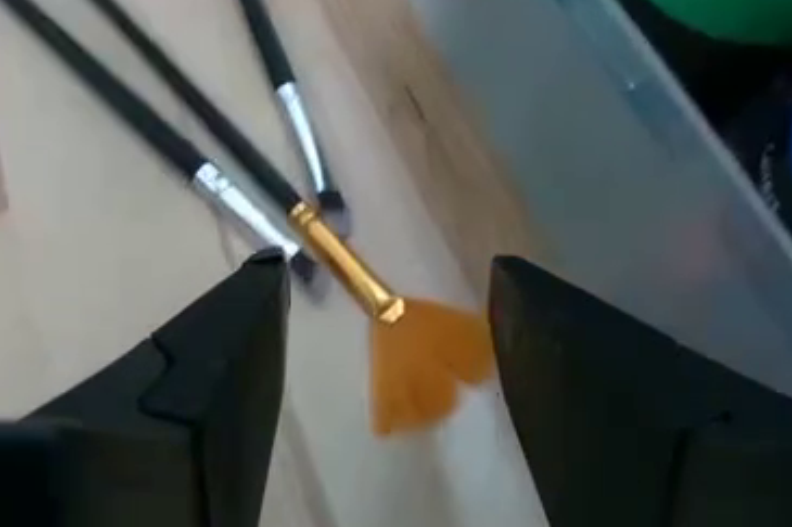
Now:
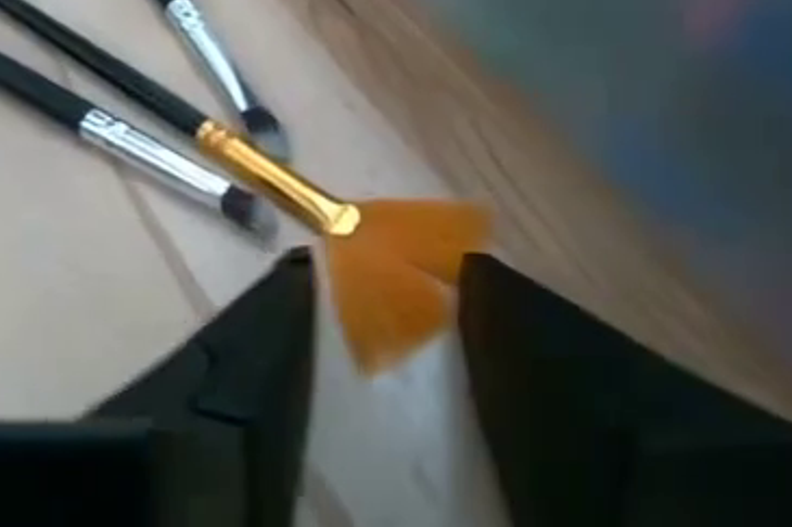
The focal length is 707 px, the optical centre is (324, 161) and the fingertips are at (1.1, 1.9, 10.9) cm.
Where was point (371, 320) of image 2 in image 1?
[395, 393]
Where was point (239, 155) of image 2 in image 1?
[319, 235]
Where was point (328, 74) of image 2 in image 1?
[396, 173]
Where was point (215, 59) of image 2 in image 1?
[307, 141]
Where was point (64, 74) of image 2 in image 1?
[187, 127]
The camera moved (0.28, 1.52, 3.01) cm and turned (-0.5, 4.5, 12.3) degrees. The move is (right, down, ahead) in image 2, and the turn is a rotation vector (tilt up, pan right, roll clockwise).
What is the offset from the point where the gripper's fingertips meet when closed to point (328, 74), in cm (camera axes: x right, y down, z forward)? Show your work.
In image 1: (396, 173)
Lens distortion: small
With the camera's turn undone = (396, 173) rotated by (0.5, -4.5, -12.3) degrees = (341, 157)
Parallax in y = 157 − 74 = 83 px
Pixels from centre = 157 − 161 = -4 px
Depth = (focal length × move down − pixels from centre × move ahead) ÷ parallax = (707 × 1.52 − (-4) × 3.01) ÷ 83 = (1074.64 − (-12.04)) ÷ 83 = 1086.68 ÷ 83 = 13.1 cm
Right of the camera = (x − centre x) × depth ÷ focal length = (328 − 324) × 13.1 ÷ 707 = 0.1 cm
Down from the camera = (y − centre y) × depth ÷ focal length = (74 − 161) × 13.1 ÷ 707 = -1.6 cm
Offset = (right, down, depth) − fingertips = (0.1, -1.6, 13.1) − (1.1, 1.9, 10.9) = (-1.0, -3.5, 2.2) cm
Is that point where the fingertips would close? no
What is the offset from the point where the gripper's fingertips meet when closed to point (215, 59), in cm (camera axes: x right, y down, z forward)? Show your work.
In image 1: (307, 141)
Lens distortion: small
With the camera's turn undone = (307, 141) rotated by (0.5, -4.5, -12.3) degrees = (247, 145)
Parallax in y = 145 − 59 = 86 px
Pixels from centre = 145 − 161 = -16 px
Depth = (focal length × move down − pixels from centre × move ahead) ÷ parallax = (707 × 1.52 − (-16) × 3.01) ÷ 86 = (1074.64 − (-48.16)) ÷ 86 = 1122.8 ÷ 86 = 13.1 cm
Right of the camera = (x − centre x) × depth ÷ focal length = (215 − 324) × 13.1 ÷ 707 = -2.0 cm
Down from the camera = (y − centre y) × depth ÷ focal length = (59 − 161) × 13.1 ÷ 707 = -1.9 cm
Offset = (right, down, depth) − fingertips = (-2.0, -1.9, 13.1) − (1.1, 1.9, 10.9) = (-3.1, -3.8, 2.2) cm
Is that point where the fingertips would close? no
